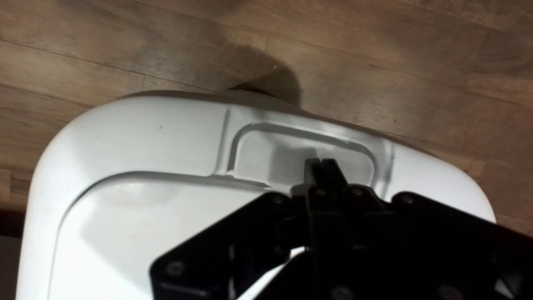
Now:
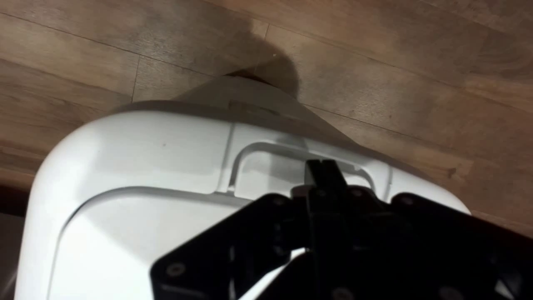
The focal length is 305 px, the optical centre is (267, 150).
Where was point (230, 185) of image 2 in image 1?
[228, 168]
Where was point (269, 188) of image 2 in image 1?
[268, 170]
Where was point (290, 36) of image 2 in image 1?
[289, 48]
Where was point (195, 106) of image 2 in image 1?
[191, 92]
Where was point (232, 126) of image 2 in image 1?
[228, 107]
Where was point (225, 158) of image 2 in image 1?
[222, 140]
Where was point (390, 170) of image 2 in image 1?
[392, 146]
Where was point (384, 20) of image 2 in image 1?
[381, 26]
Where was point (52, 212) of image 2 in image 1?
[52, 203]
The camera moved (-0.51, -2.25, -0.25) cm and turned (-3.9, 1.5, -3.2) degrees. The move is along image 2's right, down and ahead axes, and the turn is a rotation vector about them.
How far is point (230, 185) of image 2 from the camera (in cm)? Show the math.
Same point in image 1: (228, 168)
Lens distortion: small
With the camera's turn undone = (228, 168) rotated by (3.9, -1.5, 3.2) degrees = (220, 145)
Shift in y = 145 - 185 = -40 px
Pixels from centre = 145 - 150 = -5 px
Depth = (focal length * move down - pixels from centre * move ahead) / shift = (305 * (-2.25) - (-5) * (-0.25)) / (-40) = (-686.25 - 1.25) / (-40) = -687.5 / (-40) = 17.2 cm
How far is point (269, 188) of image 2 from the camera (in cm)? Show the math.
Same point in image 1: (268, 170)
Lens distortion: small
With the camera's turn undone = (268, 170) rotated by (3.9, -1.5, 3.2) degrees = (259, 149)
Shift in y = 149 - 188 = -39 px
Pixels from centre = 149 - 150 = -1 px
Depth = (focal length * move down - pixels from centre * move ahead) / shift = (305 * (-2.25) - (-1) * (-0.25)) / (-39) = (-686.25 - 0.25) / (-39) = -686.5 / (-39) = 17.6 cm
